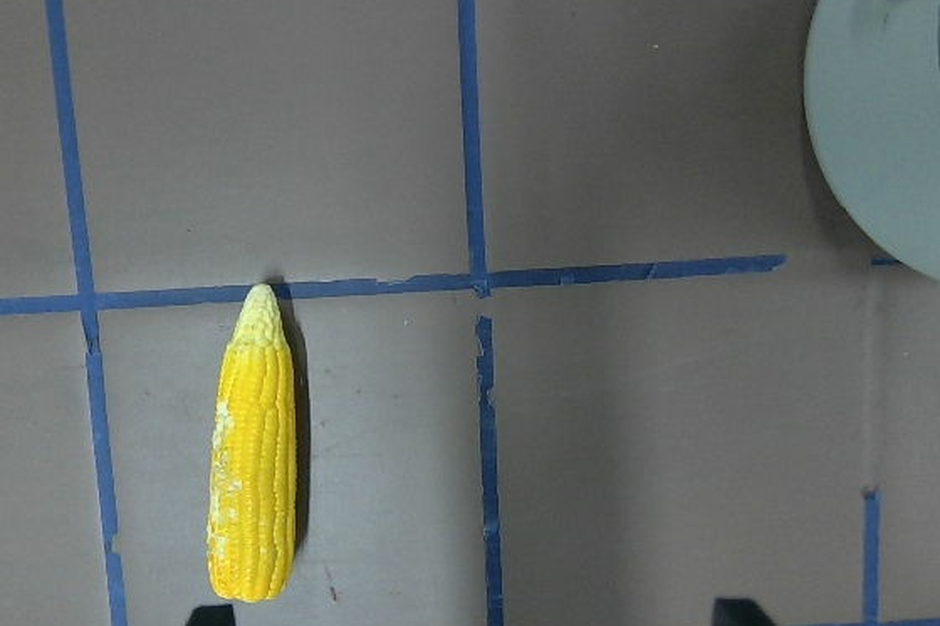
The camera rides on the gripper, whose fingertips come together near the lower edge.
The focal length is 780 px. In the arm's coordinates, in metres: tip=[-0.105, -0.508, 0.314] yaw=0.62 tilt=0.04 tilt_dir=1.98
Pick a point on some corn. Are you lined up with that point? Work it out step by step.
Corn: at (252, 472)
Spot straight below the gripper: (427, 395)
Gap right in the image ≈ -0.102 m
Gap up in the image ≈ -0.036 m
Image right, in the arm's axes = (cos(yaw), sin(yaw)) = (cos(0.62), sin(0.62)) = (0.814, 0.581)
Image up, in the arm's axes = (-sin(yaw), cos(yaw)) = (-0.581, 0.814)
Move = gap right × image right + gap up × image up = -0.102 × (0.814, 0.581) + (-0.036) × (-0.581, 0.814) = (-0.062, -0.089) m
Target = tip + move = (-0.105, -0.508) + (-0.062, -0.089) = (-0.167, -0.597) m
Length of the move = √((-0.062)² + (-0.089)²) = 0.108 m
Lined up (within 0.02 m)? 0.108 ≥ 0.02, so no
